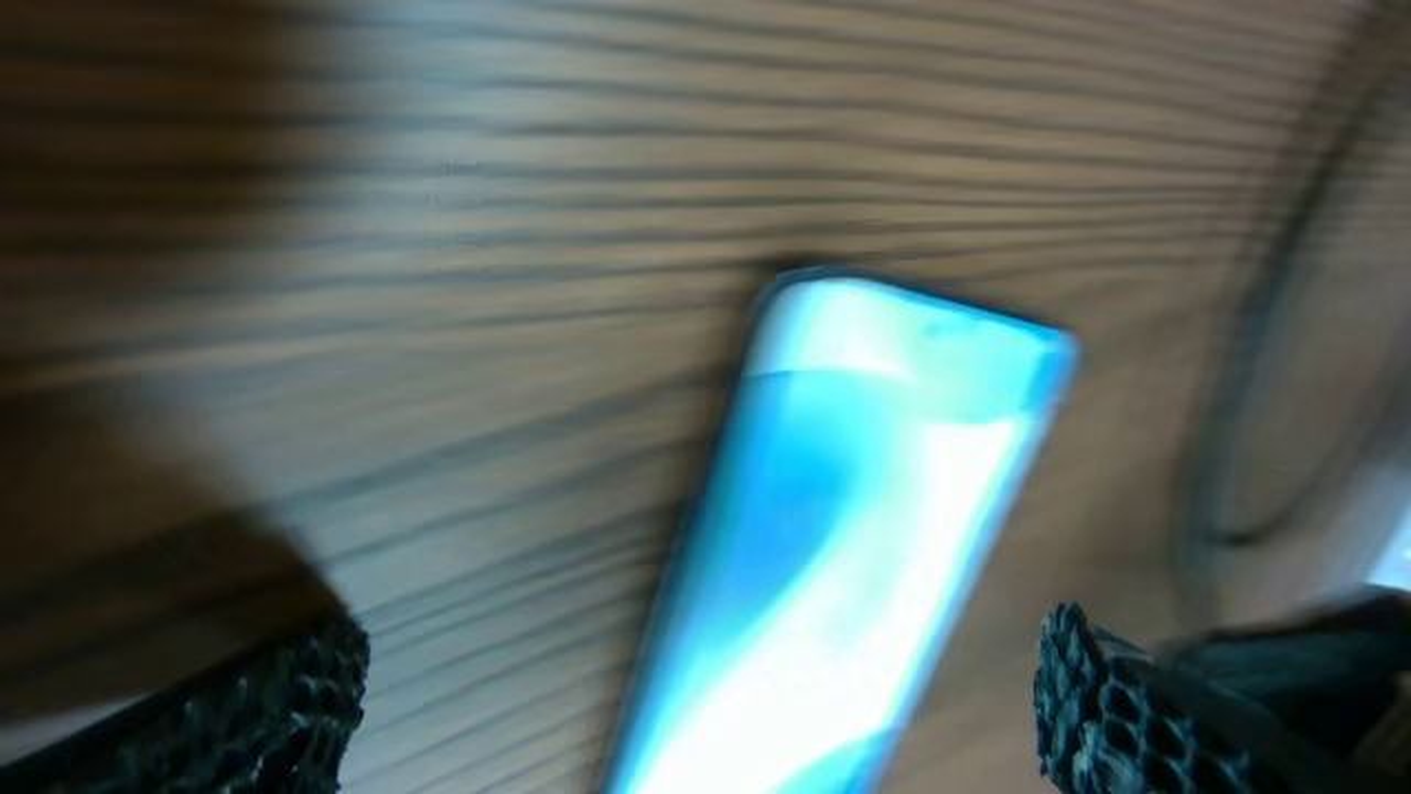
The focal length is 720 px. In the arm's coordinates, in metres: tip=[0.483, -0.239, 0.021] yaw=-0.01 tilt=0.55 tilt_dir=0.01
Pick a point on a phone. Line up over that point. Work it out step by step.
Phone: at (898, 389)
Going straight down, the gripper lands at: (618, 547)
Error right in the picture ≈ 0.051 m
Error up in the picture ≈ 0.020 m
Picture right, in the arm's axes = (cos(yaw), sin(yaw)) = (cos(-0.01), sin(-0.01)) = (1.000, -0.010)
Picture up, in the arm's axes = (-sin(yaw), cos(yaw)) = (0.010, 1.000)
Move = error right * picture right + error up * picture up = 0.051 * (1.000, -0.010) + 0.020 * (0.010, 1.000) = (0.051, 0.019) m
New position = tip + move = (0.483, -0.239) + (0.051, 0.019) = (0.534, -0.220) m
Length of the move = sqrt(0.051^2 + 0.019^2) = 0.054 m
Lined up before the move (within 0.02 m)? 0.054 >= 0.02, so no
